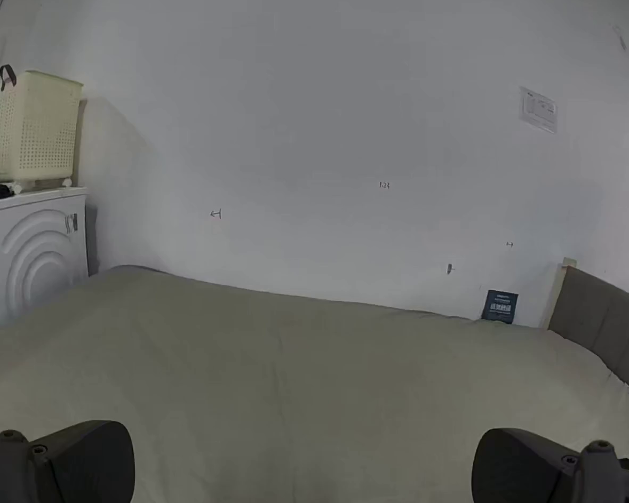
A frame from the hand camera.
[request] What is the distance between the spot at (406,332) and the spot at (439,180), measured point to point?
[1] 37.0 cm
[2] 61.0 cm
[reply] [2]
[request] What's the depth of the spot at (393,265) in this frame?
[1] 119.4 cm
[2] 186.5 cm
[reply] [1]
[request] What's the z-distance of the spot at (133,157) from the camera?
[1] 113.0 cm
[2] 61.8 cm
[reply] [1]
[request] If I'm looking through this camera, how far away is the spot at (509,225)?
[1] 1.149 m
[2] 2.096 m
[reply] [1]
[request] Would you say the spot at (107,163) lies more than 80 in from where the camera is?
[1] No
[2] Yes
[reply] [1]
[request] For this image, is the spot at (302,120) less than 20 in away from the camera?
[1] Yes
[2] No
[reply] [2]
